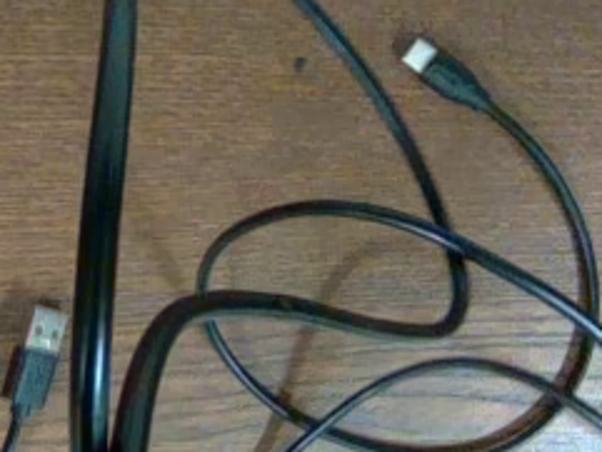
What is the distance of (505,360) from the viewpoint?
11.04 inches

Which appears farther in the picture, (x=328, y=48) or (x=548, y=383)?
(x=548, y=383)

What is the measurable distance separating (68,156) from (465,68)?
12.3 centimetres

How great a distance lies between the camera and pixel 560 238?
0.28 meters

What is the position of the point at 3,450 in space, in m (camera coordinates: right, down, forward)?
(-0.090, 0.069, 0.232)

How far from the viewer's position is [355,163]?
0.848 feet

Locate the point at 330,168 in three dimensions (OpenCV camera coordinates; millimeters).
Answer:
(8, -17, 256)

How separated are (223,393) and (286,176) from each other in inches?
2.75

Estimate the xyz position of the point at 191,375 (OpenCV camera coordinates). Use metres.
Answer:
(-0.034, 0.046, 0.249)

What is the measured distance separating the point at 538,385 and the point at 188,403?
0.12 meters

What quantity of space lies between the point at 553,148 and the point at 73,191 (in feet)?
0.49

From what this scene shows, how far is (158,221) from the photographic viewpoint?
24.1 cm

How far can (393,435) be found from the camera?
27.1 cm

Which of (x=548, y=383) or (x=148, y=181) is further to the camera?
(x=548, y=383)

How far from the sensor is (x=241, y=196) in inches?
9.78

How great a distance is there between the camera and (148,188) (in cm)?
23.9

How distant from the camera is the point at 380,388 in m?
0.27

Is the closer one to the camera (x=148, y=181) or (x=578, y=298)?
(x=148, y=181)

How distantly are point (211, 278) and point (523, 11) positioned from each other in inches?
4.91

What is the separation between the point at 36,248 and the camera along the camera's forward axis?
0.23 metres

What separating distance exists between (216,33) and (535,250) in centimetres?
12.3
